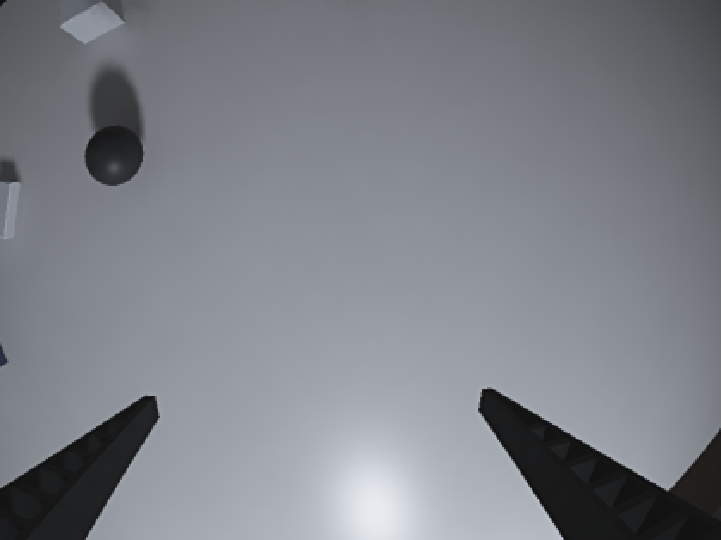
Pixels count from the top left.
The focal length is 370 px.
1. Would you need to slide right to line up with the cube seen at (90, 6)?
No
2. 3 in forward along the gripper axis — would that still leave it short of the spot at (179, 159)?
Yes
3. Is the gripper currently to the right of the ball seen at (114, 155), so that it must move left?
Yes
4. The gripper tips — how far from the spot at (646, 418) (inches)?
roughly 15.4 in
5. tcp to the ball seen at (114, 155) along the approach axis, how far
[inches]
Around 3.1 in forward.
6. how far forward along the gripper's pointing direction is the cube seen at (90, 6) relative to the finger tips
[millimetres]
Looks like 79 mm.
